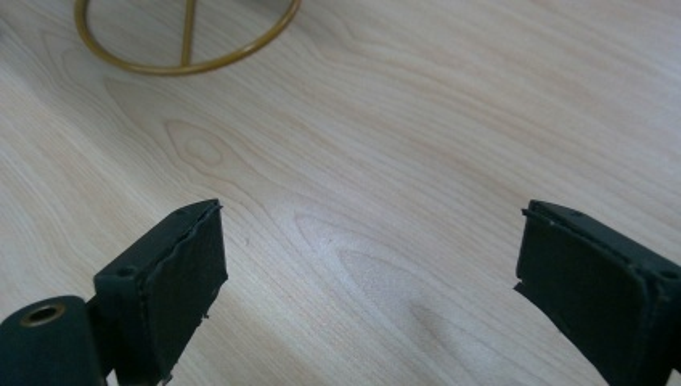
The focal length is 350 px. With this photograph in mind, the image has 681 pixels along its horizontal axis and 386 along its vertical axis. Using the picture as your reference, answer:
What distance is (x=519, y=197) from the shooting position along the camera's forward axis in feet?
0.576

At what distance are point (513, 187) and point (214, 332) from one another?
0.519ft

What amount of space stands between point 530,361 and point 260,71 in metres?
0.206

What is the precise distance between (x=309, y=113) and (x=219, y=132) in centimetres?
5.2

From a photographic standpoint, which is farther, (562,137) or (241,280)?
(562,137)

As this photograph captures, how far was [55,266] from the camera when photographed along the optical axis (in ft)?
0.537

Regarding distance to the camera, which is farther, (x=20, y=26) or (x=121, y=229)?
(x=20, y=26)

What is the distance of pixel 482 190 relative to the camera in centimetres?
17.7

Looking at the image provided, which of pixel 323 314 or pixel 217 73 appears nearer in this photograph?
pixel 323 314

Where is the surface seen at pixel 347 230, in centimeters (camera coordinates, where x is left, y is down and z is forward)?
(-0.4, 1.8, 16.9)

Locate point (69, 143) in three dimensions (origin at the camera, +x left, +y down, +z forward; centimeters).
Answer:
(15.2, -2.7, 19.4)

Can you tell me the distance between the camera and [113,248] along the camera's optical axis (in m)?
0.167

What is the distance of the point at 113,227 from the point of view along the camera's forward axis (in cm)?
17.2

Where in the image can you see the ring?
(187,49)

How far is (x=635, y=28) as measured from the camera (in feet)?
0.743

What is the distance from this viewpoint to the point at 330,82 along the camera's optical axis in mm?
211

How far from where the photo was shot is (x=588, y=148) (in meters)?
0.187

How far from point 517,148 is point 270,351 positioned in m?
0.160
